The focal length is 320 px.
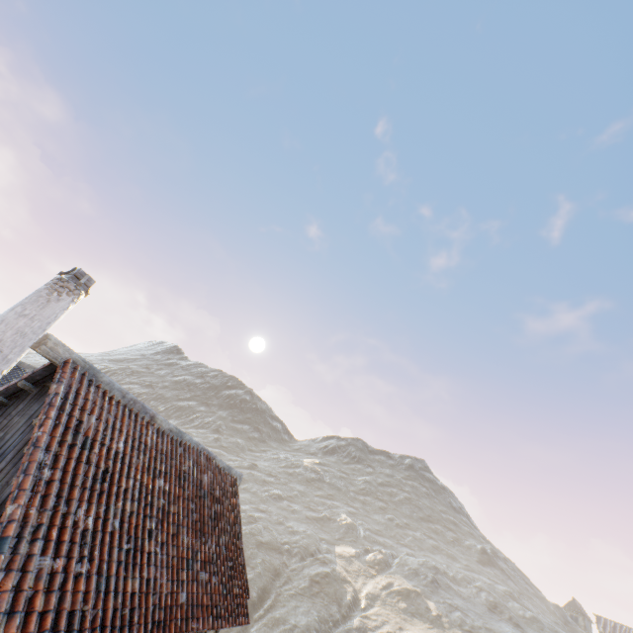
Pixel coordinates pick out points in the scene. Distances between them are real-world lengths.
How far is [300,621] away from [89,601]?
34511mm

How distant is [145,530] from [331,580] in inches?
1610

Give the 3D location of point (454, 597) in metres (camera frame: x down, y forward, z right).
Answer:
(38.59, 43.41, 18.92)

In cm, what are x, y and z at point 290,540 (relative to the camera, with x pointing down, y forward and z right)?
(3081, 4353, -360)

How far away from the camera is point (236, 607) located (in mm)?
8109

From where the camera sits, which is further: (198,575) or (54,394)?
(198,575)

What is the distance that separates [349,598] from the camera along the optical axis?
34.8 metres

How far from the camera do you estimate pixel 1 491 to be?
4.46 metres

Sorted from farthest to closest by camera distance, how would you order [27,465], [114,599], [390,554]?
[390,554]
[114,599]
[27,465]

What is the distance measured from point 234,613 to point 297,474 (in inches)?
2901

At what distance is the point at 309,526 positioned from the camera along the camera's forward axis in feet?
166

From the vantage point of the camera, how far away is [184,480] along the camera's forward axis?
7875 mm

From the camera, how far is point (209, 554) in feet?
25.5

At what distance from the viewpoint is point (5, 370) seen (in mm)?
6754

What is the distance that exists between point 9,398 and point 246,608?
7931mm

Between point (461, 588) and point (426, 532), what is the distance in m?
23.0

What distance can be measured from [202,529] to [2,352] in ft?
19.6

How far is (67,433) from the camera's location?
5.10 m

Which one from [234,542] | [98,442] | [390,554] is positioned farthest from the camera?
[390,554]

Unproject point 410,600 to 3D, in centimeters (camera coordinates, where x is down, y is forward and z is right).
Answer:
(3453, 3844, 1147)

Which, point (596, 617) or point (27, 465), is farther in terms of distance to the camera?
point (596, 617)

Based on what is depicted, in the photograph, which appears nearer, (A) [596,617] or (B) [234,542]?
(B) [234,542]

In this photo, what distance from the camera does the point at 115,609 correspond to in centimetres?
474
